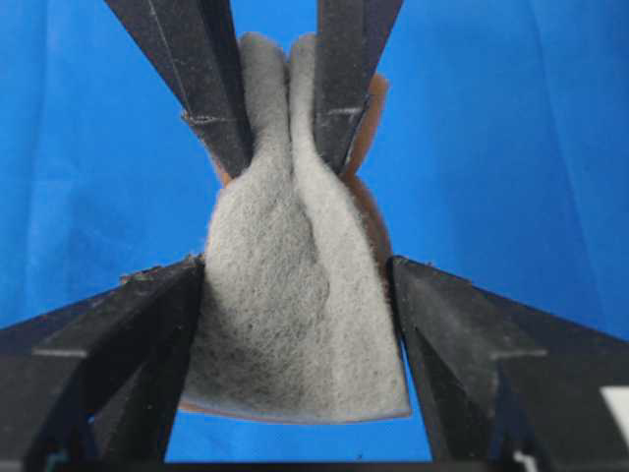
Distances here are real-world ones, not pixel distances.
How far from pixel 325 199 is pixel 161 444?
6.1 centimetres

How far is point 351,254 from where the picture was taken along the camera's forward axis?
0.154 metres

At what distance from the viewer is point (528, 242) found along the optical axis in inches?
12.79

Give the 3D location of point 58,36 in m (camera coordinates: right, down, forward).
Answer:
(-0.147, -0.122, 0.372)

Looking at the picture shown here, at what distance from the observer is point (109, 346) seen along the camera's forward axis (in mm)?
87

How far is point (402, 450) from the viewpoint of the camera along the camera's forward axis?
0.923 ft

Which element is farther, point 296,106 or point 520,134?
point 520,134

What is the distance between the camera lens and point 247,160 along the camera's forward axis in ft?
0.462

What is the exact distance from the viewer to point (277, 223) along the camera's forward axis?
133 millimetres

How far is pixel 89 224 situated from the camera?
32.3cm

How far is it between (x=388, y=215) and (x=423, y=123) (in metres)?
0.061

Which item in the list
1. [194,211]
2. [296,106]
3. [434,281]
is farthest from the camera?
[194,211]

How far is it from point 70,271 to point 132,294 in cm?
22.3

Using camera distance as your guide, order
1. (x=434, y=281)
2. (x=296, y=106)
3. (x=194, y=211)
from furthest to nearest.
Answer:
(x=194, y=211), (x=296, y=106), (x=434, y=281)

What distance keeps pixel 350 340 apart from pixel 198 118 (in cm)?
6.1

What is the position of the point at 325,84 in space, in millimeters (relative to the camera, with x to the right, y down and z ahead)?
(3, -33, 129)

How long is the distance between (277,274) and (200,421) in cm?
15.7

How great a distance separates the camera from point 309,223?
13.7 centimetres

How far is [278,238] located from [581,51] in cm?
31.4

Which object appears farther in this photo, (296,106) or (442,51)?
(442,51)

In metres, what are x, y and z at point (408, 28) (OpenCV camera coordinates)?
(0.058, -0.129, 0.380)

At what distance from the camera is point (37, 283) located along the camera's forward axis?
0.310m

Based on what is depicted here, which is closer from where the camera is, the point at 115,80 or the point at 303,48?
the point at 303,48
